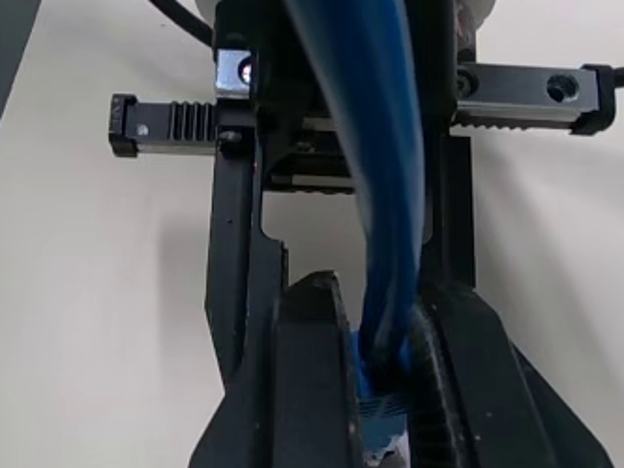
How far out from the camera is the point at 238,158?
138mm

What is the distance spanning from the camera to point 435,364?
0.073 m

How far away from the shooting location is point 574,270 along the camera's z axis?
20.3 centimetres

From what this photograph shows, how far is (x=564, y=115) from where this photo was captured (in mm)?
141

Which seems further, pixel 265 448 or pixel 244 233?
pixel 244 233

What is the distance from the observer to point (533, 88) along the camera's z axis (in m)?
0.140

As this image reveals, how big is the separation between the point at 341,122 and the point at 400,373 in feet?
0.120

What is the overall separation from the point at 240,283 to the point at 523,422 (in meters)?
0.074

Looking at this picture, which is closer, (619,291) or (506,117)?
(506,117)

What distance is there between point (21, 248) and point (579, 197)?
160 mm

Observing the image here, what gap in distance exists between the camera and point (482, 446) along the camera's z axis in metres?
0.064

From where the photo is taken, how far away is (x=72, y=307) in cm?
18.7

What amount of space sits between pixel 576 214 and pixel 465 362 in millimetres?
158

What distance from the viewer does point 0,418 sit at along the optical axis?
6.55 inches

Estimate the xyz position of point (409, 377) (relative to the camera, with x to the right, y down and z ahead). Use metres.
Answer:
(0.011, 0.016, 0.082)

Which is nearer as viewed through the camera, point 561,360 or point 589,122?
point 589,122

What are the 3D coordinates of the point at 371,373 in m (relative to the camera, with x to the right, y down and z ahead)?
(0.007, 0.016, 0.084)

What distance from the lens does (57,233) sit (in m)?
0.203

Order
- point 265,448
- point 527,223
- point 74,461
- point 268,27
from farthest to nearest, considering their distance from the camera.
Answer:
point 527,223, point 74,461, point 268,27, point 265,448

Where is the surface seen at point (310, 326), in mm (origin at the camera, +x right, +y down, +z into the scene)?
(0, 10, 77)

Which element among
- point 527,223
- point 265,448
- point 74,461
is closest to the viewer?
point 265,448
